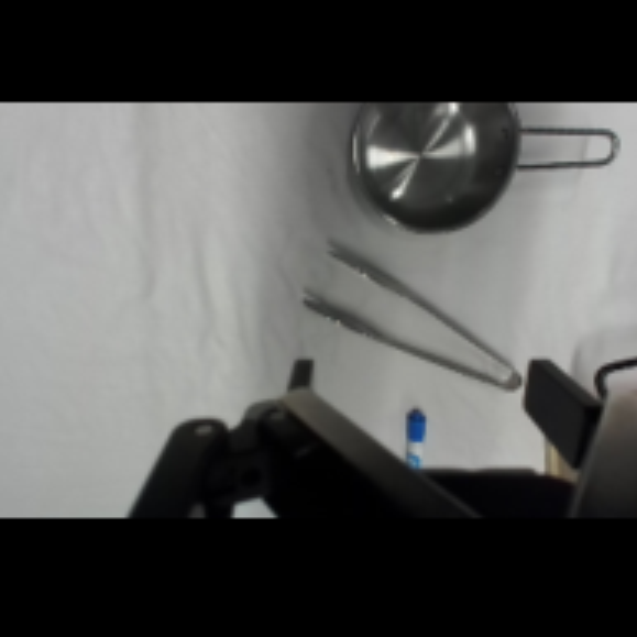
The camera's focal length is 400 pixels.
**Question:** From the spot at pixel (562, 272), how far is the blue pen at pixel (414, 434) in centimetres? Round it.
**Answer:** around 22 centimetres

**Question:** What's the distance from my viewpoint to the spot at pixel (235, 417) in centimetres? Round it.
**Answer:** around 42 centimetres

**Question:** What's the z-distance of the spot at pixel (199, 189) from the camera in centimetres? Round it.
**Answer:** around 36 centimetres

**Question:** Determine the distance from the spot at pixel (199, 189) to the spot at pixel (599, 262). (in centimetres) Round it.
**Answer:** around 39 centimetres

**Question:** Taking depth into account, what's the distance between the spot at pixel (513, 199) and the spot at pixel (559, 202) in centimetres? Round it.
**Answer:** around 5 centimetres

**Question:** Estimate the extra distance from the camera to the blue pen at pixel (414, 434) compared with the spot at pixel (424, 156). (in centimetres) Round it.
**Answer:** around 7 centimetres

